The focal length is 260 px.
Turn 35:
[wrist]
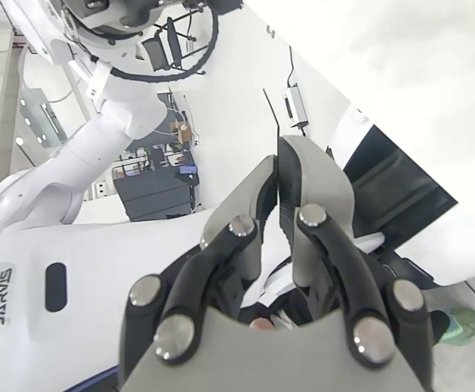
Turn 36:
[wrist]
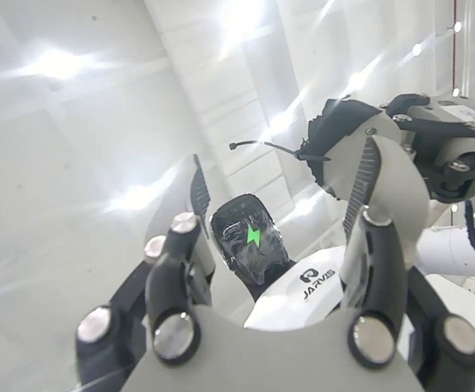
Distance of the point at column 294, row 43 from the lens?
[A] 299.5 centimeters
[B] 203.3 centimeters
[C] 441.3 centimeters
[C] 441.3 centimeters
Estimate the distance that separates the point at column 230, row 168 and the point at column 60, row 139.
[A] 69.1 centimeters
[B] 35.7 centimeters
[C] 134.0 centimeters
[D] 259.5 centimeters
[D] 259.5 centimeters
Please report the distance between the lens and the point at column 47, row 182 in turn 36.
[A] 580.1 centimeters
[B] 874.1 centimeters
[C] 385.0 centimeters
[C] 385.0 centimeters
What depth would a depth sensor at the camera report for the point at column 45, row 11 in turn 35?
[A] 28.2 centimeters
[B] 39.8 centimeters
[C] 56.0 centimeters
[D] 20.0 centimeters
[D] 20.0 centimeters
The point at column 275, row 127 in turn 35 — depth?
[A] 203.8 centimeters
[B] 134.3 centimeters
[A] 203.8 centimeters
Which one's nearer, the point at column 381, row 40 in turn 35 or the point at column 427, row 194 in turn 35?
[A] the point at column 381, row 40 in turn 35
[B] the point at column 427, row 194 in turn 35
[A] the point at column 381, row 40 in turn 35
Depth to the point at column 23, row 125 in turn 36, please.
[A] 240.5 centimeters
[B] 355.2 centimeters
[B] 355.2 centimeters
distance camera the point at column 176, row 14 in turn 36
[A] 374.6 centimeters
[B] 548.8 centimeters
[A] 374.6 centimeters
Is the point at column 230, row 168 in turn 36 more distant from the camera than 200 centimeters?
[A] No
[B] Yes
[B] Yes
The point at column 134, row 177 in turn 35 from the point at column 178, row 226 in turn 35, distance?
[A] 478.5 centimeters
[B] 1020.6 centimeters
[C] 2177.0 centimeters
[A] 478.5 centimeters
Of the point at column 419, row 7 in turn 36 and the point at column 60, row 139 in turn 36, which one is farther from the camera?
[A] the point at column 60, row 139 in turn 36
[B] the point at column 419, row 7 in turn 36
[B] the point at column 419, row 7 in turn 36
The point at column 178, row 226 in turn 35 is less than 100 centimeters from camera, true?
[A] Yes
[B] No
[A] Yes
